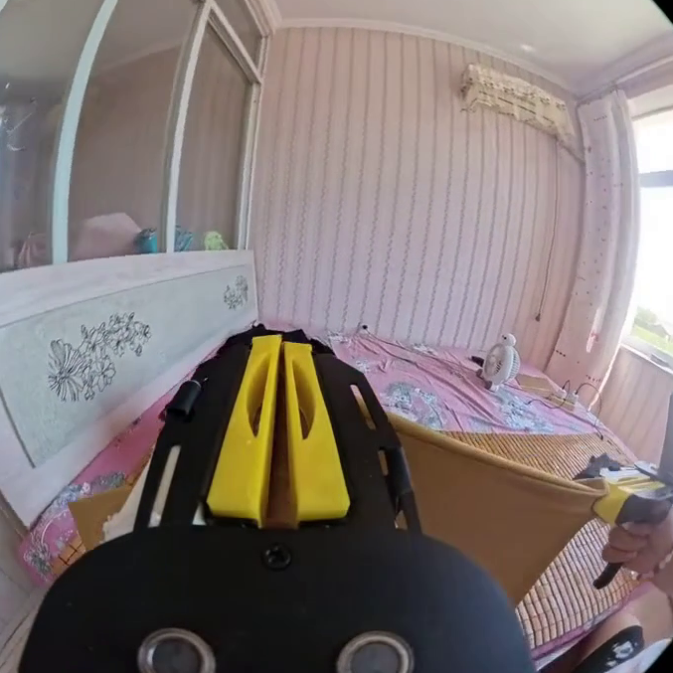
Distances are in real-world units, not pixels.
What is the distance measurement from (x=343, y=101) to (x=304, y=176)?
65.0cm

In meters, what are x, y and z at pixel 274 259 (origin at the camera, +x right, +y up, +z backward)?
(-0.428, 0.547, -1.921)

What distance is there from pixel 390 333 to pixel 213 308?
128.0cm

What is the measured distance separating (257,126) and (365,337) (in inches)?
65.98

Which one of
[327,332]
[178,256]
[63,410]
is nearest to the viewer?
[63,410]

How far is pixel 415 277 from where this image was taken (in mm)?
1961

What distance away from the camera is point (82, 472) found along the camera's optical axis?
18.79 inches

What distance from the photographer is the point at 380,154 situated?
5.630 feet

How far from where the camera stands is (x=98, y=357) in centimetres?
57.0

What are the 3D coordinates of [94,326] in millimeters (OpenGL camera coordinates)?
(-627, 27, -556)

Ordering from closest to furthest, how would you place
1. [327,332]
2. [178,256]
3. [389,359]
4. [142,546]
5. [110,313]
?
[142,546]
[110,313]
[178,256]
[389,359]
[327,332]

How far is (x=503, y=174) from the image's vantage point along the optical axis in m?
1.724

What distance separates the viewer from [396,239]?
6.198ft

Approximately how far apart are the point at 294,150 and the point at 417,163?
2.803ft

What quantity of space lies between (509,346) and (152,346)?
5.489 ft

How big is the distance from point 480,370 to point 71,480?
1.906 m

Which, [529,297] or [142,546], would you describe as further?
[529,297]

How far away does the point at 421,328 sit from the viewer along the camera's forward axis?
205.6cm

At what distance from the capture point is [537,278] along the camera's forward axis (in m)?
1.917

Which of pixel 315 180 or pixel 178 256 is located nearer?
pixel 178 256

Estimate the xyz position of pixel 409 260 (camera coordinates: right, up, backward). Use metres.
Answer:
(0.521, 0.525, -1.930)

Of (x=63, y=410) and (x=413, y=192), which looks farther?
(x=413, y=192)

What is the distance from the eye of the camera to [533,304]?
1.976 m
